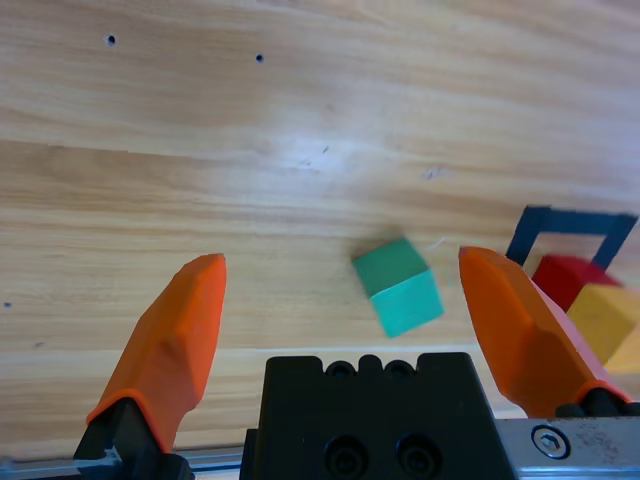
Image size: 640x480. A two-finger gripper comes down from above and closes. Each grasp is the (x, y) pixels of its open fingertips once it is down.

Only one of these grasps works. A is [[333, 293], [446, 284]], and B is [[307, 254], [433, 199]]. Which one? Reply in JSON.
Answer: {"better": "A", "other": "misses"}

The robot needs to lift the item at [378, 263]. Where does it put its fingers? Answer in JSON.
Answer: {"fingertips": [[349, 296], [434, 259]]}

